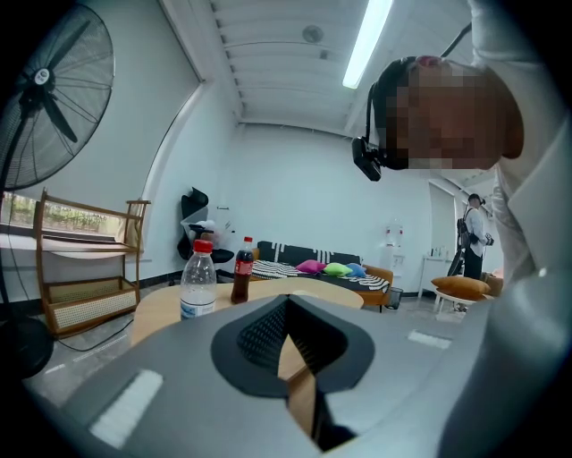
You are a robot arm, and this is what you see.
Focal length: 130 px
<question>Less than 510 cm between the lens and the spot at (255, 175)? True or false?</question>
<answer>True</answer>
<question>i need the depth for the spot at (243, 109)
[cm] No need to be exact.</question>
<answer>196 cm</answer>
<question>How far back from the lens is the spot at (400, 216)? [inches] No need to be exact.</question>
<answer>79 in</answer>
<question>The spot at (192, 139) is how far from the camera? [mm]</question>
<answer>1216 mm</answer>
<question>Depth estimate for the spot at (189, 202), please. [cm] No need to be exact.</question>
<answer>134 cm</answer>
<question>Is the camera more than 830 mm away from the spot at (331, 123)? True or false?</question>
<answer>True</answer>
